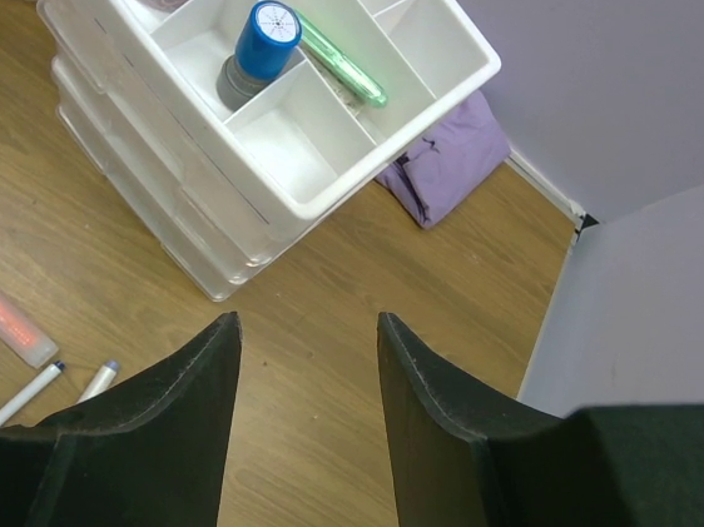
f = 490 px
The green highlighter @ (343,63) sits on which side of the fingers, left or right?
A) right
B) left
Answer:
A
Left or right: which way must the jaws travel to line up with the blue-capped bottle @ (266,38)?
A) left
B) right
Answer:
A
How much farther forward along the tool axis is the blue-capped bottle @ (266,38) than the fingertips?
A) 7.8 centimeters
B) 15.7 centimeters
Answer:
B
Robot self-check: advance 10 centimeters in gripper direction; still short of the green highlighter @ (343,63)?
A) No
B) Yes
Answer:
B
